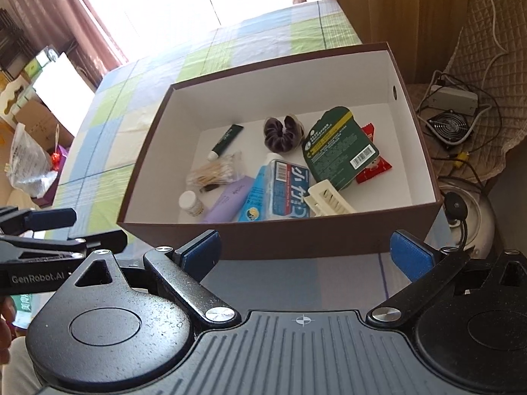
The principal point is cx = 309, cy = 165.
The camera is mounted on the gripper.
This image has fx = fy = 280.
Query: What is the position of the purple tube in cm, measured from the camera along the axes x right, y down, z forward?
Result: (-9.7, 4.4, 38.0)
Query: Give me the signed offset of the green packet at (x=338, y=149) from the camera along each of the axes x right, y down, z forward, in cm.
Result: (4.4, -2.0, 35.8)
